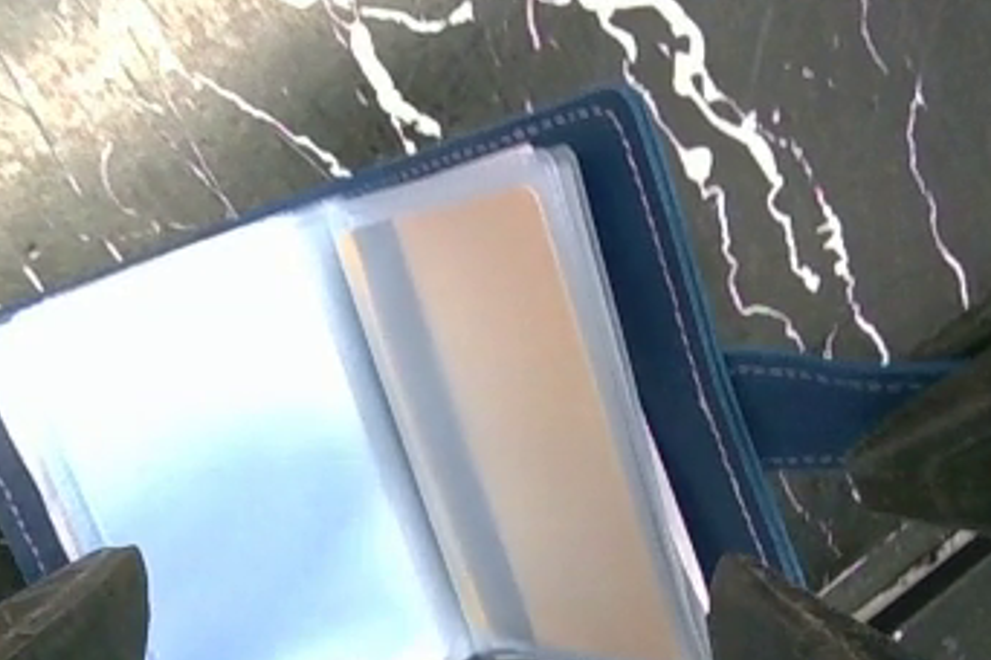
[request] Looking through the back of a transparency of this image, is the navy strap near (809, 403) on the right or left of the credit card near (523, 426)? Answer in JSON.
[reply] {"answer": "left"}
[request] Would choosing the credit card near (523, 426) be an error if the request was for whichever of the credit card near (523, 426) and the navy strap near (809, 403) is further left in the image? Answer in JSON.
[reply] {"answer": "no"}
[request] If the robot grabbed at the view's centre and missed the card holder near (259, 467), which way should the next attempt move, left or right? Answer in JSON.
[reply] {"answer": "left"}
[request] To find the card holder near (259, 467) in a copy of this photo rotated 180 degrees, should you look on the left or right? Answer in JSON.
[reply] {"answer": "right"}
